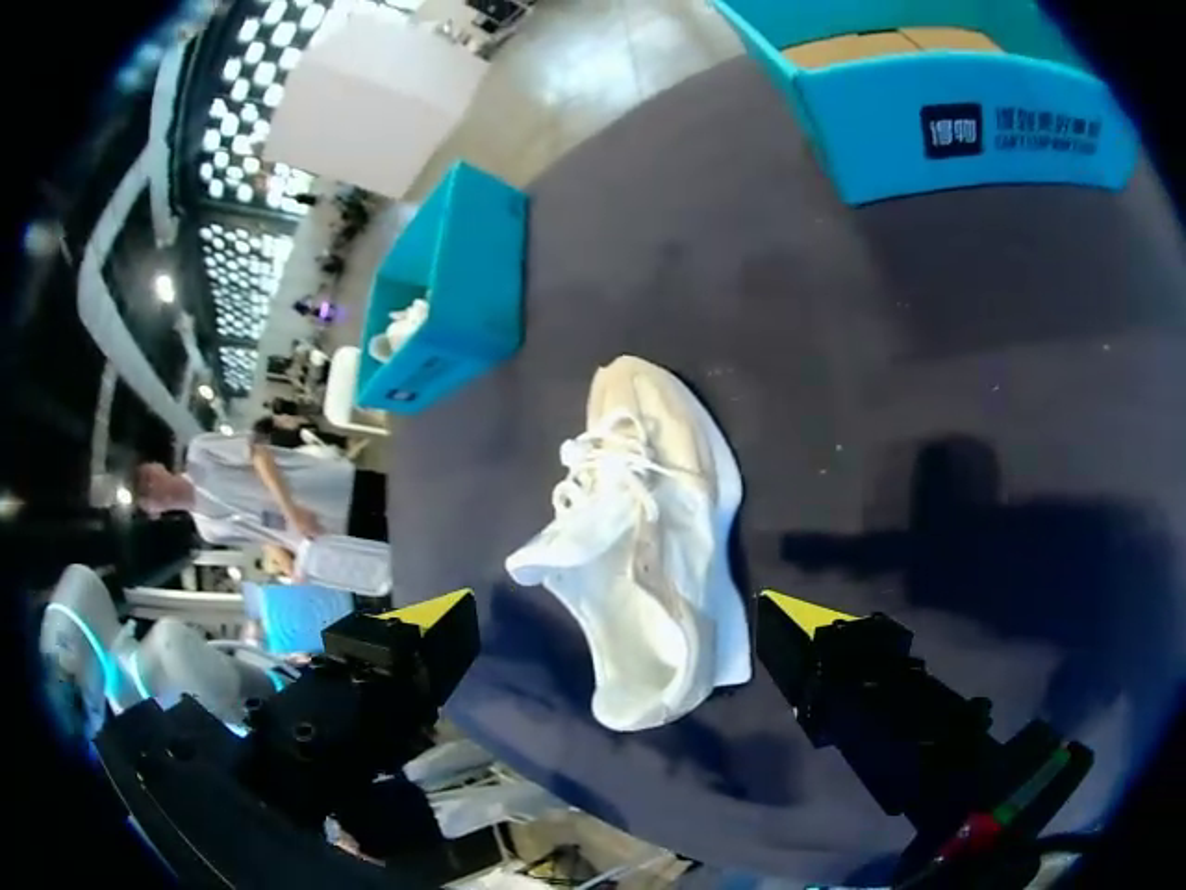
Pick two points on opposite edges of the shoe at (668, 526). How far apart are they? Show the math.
Physical size ≈ 15.4 cm
Endpoints: (556, 594), (739, 485)
Size in the image = √((739 − 556)² + (594 − 485)²) = 213 px
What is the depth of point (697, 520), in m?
0.255
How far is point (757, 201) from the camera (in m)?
0.287
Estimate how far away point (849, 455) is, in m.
0.238
